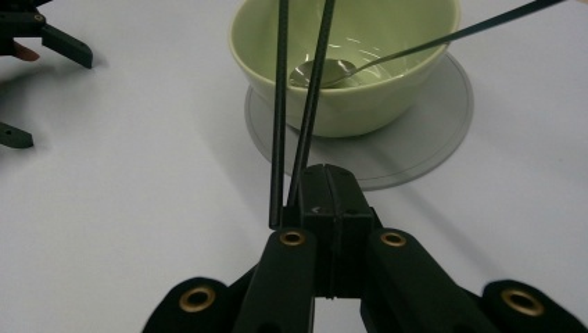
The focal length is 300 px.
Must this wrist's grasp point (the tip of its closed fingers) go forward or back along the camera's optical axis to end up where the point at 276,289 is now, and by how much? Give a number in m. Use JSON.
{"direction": "back", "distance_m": 0.057}

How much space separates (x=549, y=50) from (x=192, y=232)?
0.933 ft

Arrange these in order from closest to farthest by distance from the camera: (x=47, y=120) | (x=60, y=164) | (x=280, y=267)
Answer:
(x=280, y=267)
(x=60, y=164)
(x=47, y=120)

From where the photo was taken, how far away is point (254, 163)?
20.5cm

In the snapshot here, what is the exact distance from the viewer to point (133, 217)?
195 mm

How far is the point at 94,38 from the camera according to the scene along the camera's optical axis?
0.321 meters

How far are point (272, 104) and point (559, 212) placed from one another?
0.538 ft

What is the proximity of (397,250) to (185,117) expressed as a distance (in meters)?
0.210

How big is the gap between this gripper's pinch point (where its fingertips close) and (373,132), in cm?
10.0

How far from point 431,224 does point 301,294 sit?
5.31 inches

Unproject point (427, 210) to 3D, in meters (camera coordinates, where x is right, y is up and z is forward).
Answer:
(0.076, -0.025, 0.170)

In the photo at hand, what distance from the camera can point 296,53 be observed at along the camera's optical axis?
8.63 inches

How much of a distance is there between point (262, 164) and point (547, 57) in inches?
8.68

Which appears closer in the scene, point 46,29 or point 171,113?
point 171,113

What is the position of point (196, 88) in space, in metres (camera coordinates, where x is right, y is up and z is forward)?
(-0.082, 0.066, 0.254)

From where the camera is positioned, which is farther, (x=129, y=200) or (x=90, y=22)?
(x=90, y=22)

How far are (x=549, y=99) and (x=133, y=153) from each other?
0.293 m

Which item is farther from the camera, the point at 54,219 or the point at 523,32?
the point at 523,32

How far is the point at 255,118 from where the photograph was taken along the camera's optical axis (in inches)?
8.67

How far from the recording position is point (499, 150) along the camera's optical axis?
0.603ft

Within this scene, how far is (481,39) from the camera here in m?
0.238

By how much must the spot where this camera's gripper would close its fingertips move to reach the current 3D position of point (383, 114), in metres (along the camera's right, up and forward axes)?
(0.039, 0.034, 0.047)

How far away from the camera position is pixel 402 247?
0.219ft

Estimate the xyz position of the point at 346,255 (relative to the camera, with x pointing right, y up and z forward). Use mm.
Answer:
(13, -23, 76)

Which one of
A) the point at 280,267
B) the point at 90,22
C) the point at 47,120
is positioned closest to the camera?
the point at 280,267

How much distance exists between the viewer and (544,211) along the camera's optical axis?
161 millimetres

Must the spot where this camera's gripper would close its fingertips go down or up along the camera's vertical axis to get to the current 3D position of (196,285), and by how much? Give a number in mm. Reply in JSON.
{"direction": "down", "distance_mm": 17}
